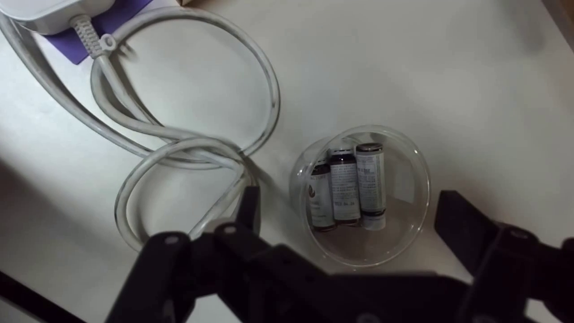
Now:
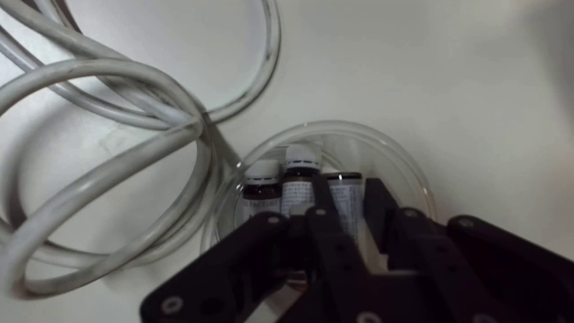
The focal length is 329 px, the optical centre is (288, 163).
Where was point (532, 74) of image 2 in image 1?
[469, 64]
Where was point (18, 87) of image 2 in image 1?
[141, 169]
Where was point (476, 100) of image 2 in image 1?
[428, 95]
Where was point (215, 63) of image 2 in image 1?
[240, 117]
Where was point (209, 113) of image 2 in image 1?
[243, 151]
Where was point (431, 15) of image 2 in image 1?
[383, 42]
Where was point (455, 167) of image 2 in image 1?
[419, 147]
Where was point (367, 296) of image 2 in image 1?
on the gripper
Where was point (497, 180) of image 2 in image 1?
[453, 148]
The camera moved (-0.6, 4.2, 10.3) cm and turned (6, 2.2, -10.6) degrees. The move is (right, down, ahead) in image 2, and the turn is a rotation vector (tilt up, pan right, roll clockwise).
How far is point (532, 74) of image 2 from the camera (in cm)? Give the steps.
Same point in image 1: (469, 64)
Lens distortion: small
With the camera's turn undone = (469, 64) rotated by (-6, -2.2, 10.6) degrees = (461, 134)
Disparity in x = 461 - 532 = -71 px
Pixels from centre = 461 - 288 = 173 px
Depth = (focal length * move right - pixels from centre * move ahead) / disparity = (329 * (-0.6) - 173 * 10.3) / (-71) = (-197.4 - 1781.9) / (-71) = -1979.3 / (-71) = 27.9 cm
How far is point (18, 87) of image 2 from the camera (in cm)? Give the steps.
Same point in image 1: (141, 169)
Lens distortion: small
With the camera's turn undone = (141, 169) rotated by (-6, -2.2, 10.6) degrees = (123, 175)
Disparity in x = 123 - 18 = 105 px
Pixels from centre = 123 - 288 = -165 px
Depth = (focal length * move right - pixels from centre * move ahead) / disparity = (329 * (-0.6) - (-165) * 10.3) / 105 = (-197.4 - (-1699.5)) / 105 = 1502.1 / 105 = 14.3 cm
